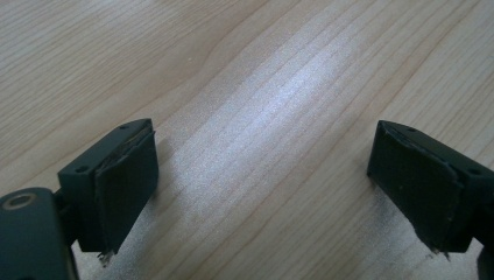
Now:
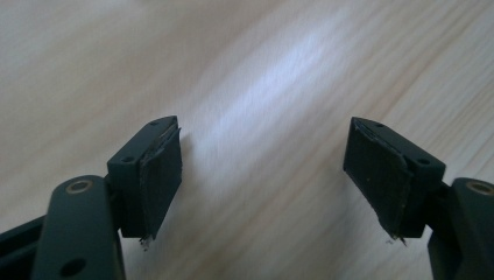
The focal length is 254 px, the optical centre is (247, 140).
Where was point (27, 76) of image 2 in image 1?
[34, 61]
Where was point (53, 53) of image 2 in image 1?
[60, 39]
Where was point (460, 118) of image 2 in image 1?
[480, 93]
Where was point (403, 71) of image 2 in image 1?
[415, 49]
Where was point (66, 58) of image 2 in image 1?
[74, 44]
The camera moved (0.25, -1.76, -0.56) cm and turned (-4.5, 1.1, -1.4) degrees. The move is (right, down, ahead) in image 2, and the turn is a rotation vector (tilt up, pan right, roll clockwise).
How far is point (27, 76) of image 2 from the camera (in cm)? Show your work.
In image 1: (34, 61)
Lens distortion: small
Without the rotation = (34, 61) rotated by (4.5, -1.1, 1.4) degrees = (21, 31)
Shift in y = 31 - 76 = -45 px
Pixels from centre = 31 - 140 = -109 px
Depth = (focal length × move down - pixels from centre × move ahead) / shift = (254 × (-1.76) - (-109) × (-0.56)) / (-45) = (-447.04 - 61.04) / (-45) = -508.08 / (-45) = 11.3 cm
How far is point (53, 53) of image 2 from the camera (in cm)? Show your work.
In image 1: (60, 39)
Lens distortion: small
Without the rotation = (60, 39) rotated by (4.5, -1.1, 1.4) degrees = (48, 8)
Shift in y = 8 - 53 = -45 px
Pixels from centre = 8 - 140 = -132 px
Depth = (focal length × move down - pixels from centre × move ahead) / shift = (254 × (-1.76) - (-132) × (-0.56)) / (-45) = (-447.04 - 73.92) / (-45) = -520.96 / (-45) = 11.6 cm
